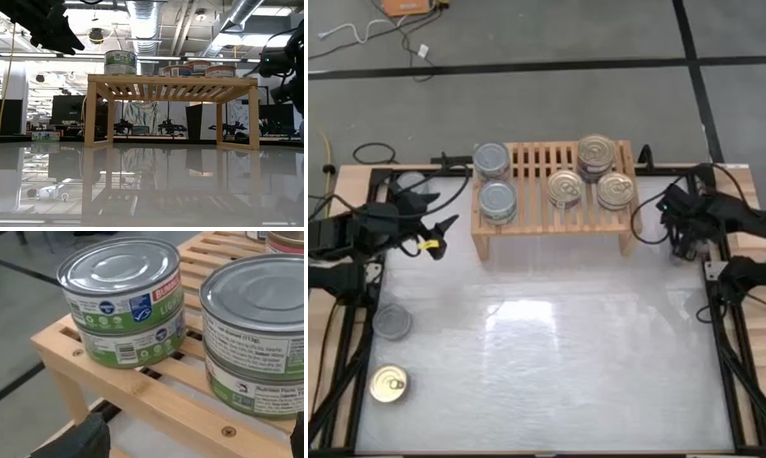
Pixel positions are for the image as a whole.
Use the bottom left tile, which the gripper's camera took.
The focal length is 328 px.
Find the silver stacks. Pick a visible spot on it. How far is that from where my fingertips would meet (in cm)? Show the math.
Where the fingertips would meet: pixel (200, 431), depth ≈ 11.0 cm
Silver stacks: pixel (283, 331), depth ≈ 14.9 cm
Ahead = object depth - fingertip depth = 14.9 - 11.0 = 3.9 cm
Right of the fingertips ≈ 4.2 cm
Down from the fingertips ≈ -3.9 cm
Distance = sqrt(ahead^2 + right^2 + down^2) = sqrt(3.9^2 + 4.2^2 + (-3.9)^2) = 6.9 cm
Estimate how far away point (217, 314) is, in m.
0.165
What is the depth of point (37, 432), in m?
1.464
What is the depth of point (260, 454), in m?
0.177
